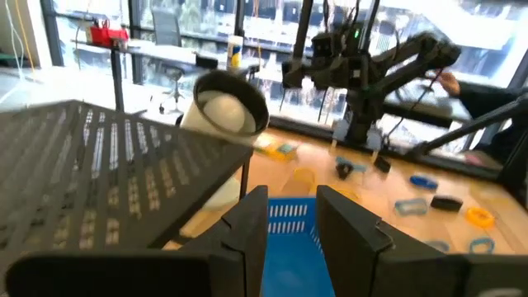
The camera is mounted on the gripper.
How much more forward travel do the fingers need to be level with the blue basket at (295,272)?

15 cm

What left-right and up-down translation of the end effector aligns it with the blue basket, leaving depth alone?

Right by 2 cm, down by 19 cm

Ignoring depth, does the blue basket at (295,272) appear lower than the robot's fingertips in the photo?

Yes

